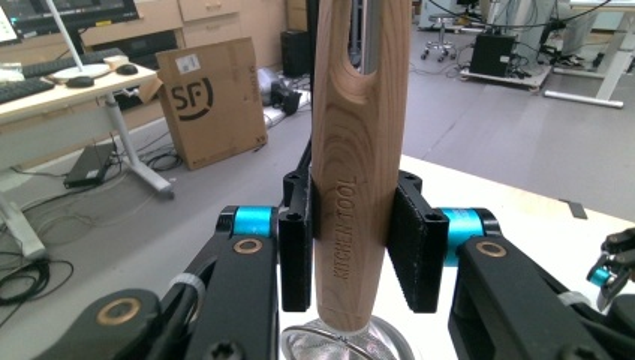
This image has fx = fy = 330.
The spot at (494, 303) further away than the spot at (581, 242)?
No
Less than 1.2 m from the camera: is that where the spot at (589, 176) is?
No
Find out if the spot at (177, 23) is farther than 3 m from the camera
No
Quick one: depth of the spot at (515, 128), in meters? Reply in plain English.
Measured from the camera, the spot at (515, 128) is 2.24 m away.
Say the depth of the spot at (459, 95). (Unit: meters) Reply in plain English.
Judging by eye, the spot at (459, 95) is 2.78 m from the camera.
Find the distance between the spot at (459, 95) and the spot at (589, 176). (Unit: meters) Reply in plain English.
In the real scene, the spot at (459, 95) and the spot at (589, 176) are separated by 1.28 m, point to point.
